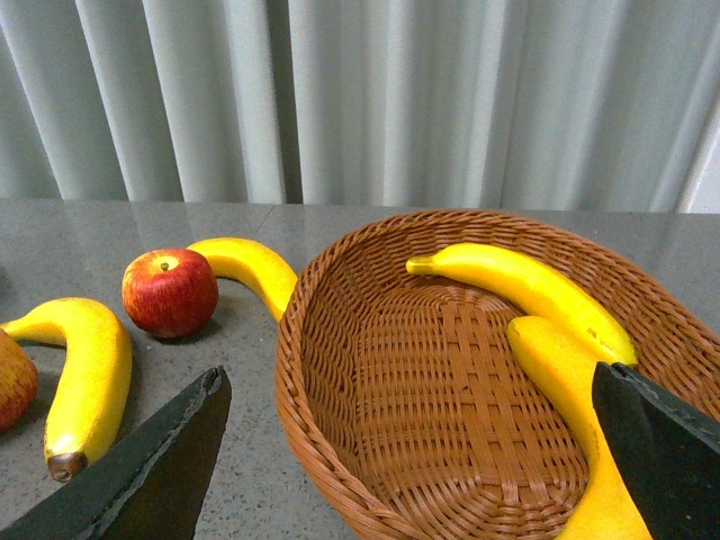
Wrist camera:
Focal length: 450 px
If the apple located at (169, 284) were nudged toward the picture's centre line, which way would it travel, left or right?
right
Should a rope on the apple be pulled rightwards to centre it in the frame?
yes
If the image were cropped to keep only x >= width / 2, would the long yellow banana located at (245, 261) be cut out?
yes
